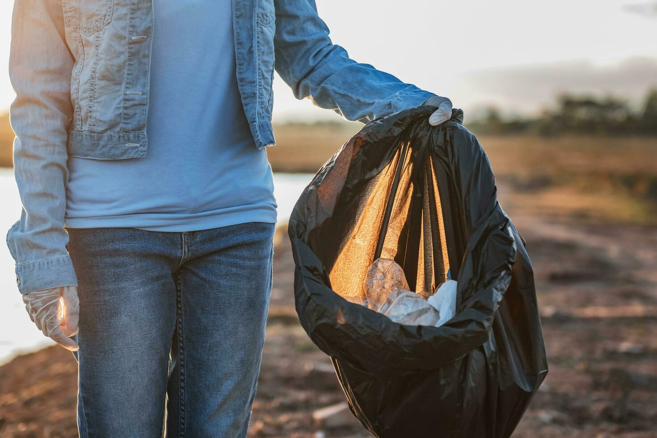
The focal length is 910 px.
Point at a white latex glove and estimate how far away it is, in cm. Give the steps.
Pixel: (55, 313)
Endpoints: (40, 290), (77, 350)
Span in pixels = √((77 − 40)² + (350 − 290)²) = 70 px
True span ≈ 12.0 cm
Depth = focal length × true span ÷ span in pixels = 910 × 12.0 ÷ 70 = 156.0 cm
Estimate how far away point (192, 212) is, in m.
1.63
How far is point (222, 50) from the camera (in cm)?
166.4
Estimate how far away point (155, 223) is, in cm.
160.5
